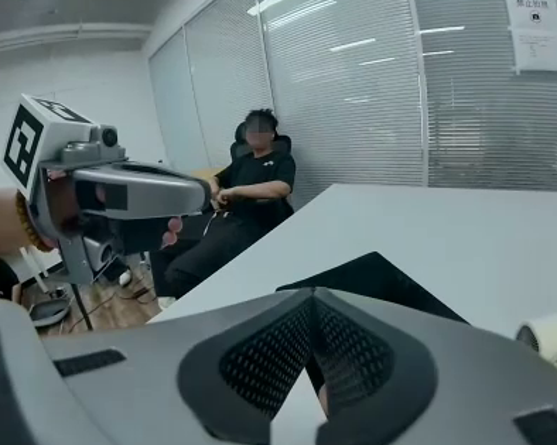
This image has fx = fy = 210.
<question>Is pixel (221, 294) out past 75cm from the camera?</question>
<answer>no</answer>
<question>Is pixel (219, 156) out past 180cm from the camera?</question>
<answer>yes</answer>
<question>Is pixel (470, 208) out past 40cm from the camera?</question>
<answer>yes</answer>
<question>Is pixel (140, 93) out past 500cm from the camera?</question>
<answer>no</answer>
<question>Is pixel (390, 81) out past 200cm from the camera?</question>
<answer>no</answer>
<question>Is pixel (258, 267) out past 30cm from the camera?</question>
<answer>yes</answer>
